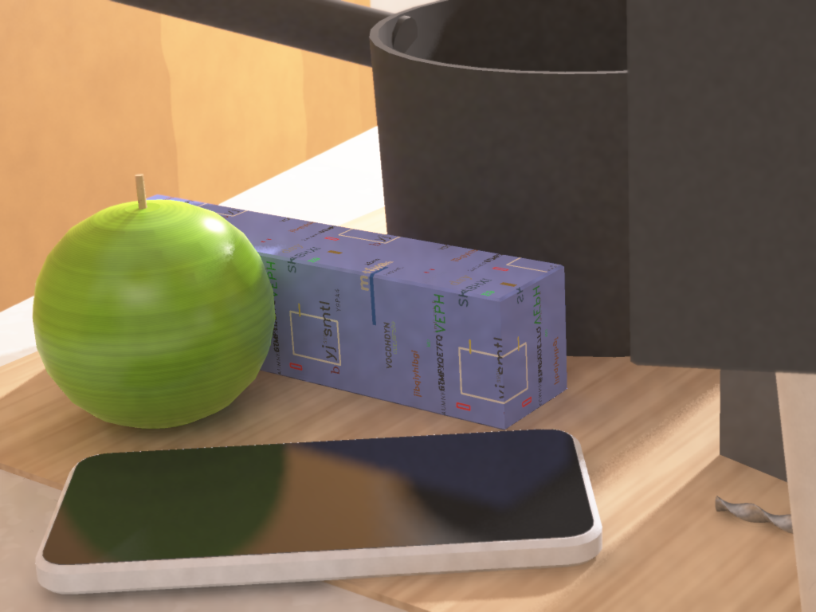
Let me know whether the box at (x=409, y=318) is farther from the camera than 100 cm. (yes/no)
No.
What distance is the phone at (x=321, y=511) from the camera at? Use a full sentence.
Measured from the camera, the phone at (x=321, y=511) is 44.4 cm away.
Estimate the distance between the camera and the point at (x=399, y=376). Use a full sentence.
The camera sees the point at (x=399, y=376) at a depth of 52.4 cm.
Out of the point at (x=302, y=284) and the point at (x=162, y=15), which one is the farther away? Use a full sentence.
Of the point at (x=302, y=284) and the point at (x=162, y=15), the one with the larger depth is the point at (x=162, y=15).
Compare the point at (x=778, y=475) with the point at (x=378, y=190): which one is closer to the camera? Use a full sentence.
Of the point at (x=778, y=475) and the point at (x=378, y=190), the camera is closer to the point at (x=778, y=475).
